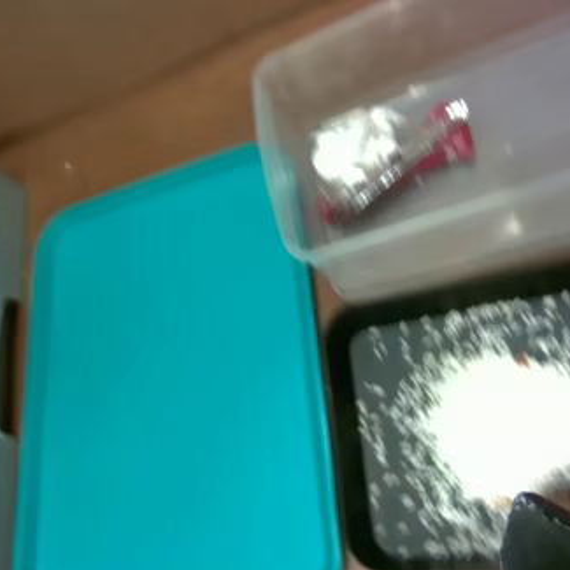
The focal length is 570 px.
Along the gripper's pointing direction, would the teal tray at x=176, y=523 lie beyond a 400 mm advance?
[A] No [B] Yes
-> [A]
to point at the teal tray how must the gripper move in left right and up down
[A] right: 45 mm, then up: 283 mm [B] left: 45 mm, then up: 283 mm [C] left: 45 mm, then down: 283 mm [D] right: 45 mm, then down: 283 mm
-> [C]
